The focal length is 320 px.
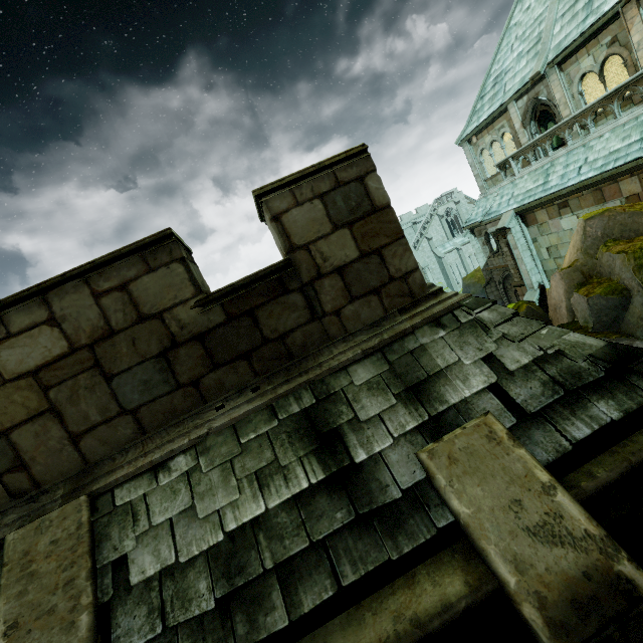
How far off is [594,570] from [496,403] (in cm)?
128

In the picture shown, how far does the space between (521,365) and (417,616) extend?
2.34m

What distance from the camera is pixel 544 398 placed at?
3.02 meters

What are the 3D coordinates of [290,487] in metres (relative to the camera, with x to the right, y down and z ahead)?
(-0.28, 1.53, 2.97)

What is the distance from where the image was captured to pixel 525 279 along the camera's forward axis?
1755cm

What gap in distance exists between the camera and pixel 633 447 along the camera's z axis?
9.06 feet

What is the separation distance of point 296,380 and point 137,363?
5.56 feet

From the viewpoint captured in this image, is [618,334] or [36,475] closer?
[36,475]

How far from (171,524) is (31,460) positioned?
167 centimetres

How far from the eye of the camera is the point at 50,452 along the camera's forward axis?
10.8 feet

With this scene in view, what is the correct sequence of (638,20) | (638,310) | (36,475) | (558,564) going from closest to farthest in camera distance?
(558,564), (36,475), (638,310), (638,20)

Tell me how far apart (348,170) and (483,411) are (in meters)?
2.90

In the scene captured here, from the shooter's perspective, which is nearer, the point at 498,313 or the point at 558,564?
the point at 558,564

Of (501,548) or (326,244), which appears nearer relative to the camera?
(501,548)

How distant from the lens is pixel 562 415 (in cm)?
291

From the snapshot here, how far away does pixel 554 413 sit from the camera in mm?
2936

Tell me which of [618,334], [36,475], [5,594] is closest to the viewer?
[5,594]

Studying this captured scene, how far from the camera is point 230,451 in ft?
10.5

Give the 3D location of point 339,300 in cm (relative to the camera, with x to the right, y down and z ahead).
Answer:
(20, -24, 367)

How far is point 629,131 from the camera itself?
11.6m

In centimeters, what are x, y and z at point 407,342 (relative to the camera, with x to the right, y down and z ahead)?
(95, 23, 354)

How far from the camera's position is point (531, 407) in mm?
2998

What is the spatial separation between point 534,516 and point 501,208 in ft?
62.2
